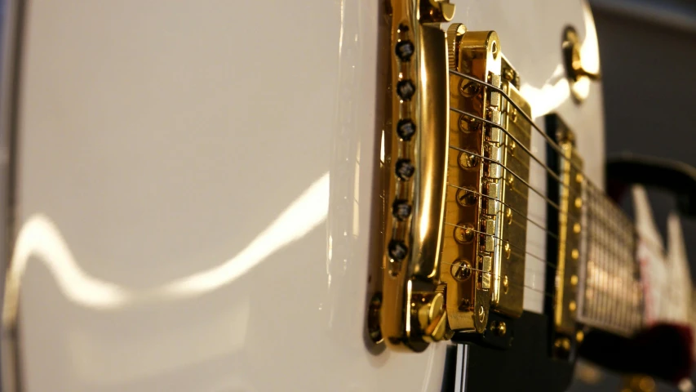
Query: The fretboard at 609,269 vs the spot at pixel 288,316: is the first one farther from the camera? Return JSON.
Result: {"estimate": true}
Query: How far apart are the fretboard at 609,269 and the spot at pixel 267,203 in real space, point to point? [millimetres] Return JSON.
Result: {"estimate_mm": 208}
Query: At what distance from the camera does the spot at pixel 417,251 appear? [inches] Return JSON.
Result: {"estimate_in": 9.1}
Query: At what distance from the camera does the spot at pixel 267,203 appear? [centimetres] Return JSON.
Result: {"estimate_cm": 21.3}
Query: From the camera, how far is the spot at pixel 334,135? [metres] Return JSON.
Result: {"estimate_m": 0.226}
